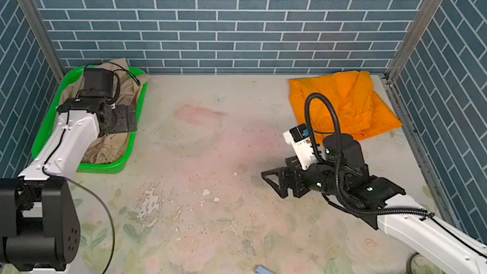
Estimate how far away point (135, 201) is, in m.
0.940
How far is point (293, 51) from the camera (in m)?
1.204
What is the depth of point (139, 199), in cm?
94.6
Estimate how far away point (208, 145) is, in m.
1.066
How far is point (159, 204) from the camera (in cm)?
93.5
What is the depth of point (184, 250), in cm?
85.7
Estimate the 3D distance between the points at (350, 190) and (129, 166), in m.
0.627
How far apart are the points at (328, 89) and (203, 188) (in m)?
0.536
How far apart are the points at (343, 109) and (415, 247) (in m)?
0.618
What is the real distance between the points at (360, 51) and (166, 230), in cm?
87.1
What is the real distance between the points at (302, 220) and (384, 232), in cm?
33.9
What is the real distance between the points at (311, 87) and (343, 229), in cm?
47.2
